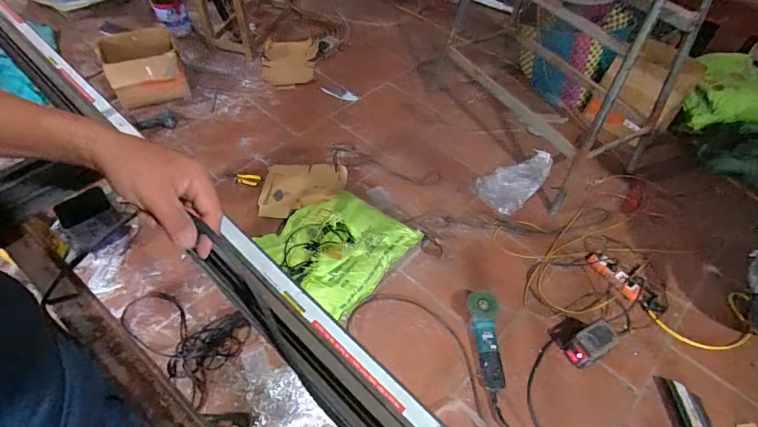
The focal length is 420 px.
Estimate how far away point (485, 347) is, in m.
1.258
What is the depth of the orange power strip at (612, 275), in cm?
148.0
